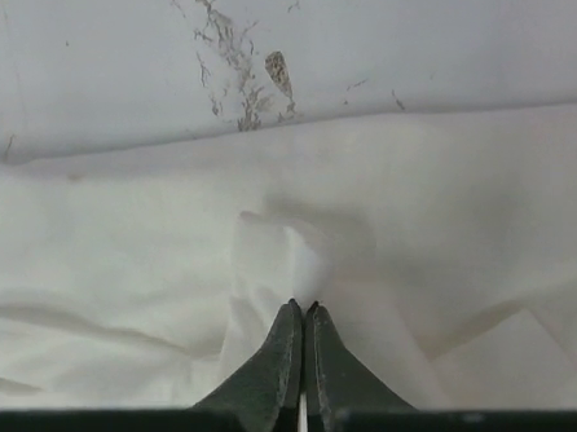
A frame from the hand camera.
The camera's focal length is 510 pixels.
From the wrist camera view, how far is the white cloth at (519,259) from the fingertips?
2.6in
